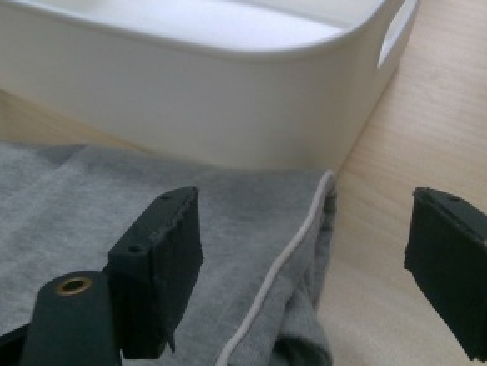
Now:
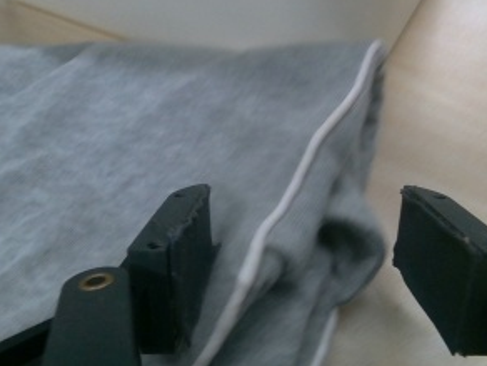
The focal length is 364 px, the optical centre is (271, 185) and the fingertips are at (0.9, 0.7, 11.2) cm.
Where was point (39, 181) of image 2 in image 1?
[28, 285]
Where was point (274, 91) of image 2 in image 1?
[242, 213]
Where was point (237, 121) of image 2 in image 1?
[212, 239]
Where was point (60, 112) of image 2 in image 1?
[51, 217]
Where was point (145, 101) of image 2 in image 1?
[130, 211]
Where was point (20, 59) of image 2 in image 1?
[15, 161]
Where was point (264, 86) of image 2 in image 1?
[234, 208]
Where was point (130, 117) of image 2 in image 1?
[116, 226]
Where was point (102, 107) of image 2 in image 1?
[90, 214]
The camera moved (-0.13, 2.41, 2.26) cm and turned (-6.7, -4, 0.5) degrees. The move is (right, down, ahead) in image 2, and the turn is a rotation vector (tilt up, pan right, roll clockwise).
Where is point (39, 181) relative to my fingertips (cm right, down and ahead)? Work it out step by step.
Same point in image 1: (28, 285)
Lens distortion: small
Corrected for the turn = (28, 285) rotated by (6.7, 4, -0.5) degrees = (69, 239)
Shift in y = 239 - 181 = 58 px
Pixels from centre = 239 - 185 = 54 px
Depth = (focal length × move down - pixels from centre × move ahead) / shift = (364 × 2.41 - 54 × 2.26) / 58 = (877.24 - 122.04) / 58 = 755.2 / 58 = 13.0 cm
Right of the camera = (x - centre x) × depth / focal length = (39 - 271) × 13.0 / 364 = -8.3 cm
Down from the camera = (y - centre y) × depth / focal length = (181 - 185) × 13.0 / 364 = -0.1 cm
Offset = (right, down, depth) - fingertips = (-8.3, -0.1, 13.0) - (0.9, 0.7, 11.2) = (-9.2, -0.8, 1.8) cm
Between the fingers? no
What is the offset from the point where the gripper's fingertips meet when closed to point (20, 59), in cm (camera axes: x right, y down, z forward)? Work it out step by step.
Same point in image 1: (15, 161)
Lens distortion: small
Corrected for the turn = (15, 161) rotated by (6.7, 4, -0.5) degrees = (48, 122)
Shift in y = 122 - 59 = 63 px
Pixels from centre = 122 - 185 = -63 px
Depth = (focal length × move down - pixels from centre × move ahead) / shift = (364 × 2.41 - (-63) × 2.26) / 63 = (877.24 - (-142.38)) / 63 = 1019.62 / 63 = 16.2 cm
Right of the camera ≈ -11.3 cm
Down from the camera ≈ -5.7 cm
Offset = (right, down, depth) - fingertips = (-11.3, -5.7, 16.2) - (0.9, 0.7, 11.2) = (-12.2, -6.4, 5.0) cm
Between the fingers? no
